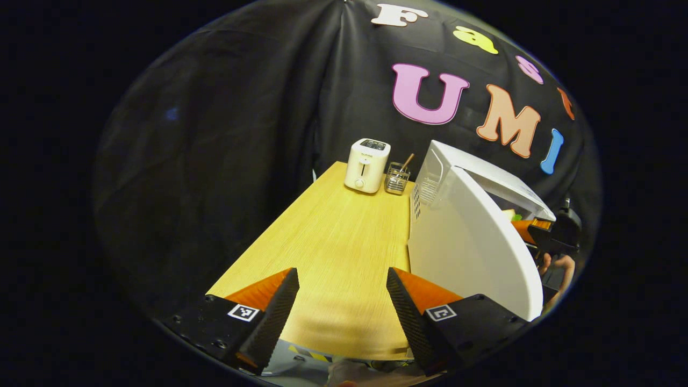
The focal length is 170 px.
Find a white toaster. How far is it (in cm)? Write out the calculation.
Position in the image: (367, 165)
Endpoints: (348, 160), (384, 170)
Size in pixels = √((384 − 348)² + (170 − 160)²) = 37 px
True size ≈ 12.1 cm
Distance = focal length × true size / size in pixels = 170 × 12.1 / 37 = 55.6 cm
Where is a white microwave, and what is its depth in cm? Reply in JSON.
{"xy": [484, 183], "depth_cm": 25.6}
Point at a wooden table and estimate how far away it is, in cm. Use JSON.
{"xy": [333, 242], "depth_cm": 37.2}
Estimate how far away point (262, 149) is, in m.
0.47
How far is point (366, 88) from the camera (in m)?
0.61
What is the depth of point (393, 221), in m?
0.48
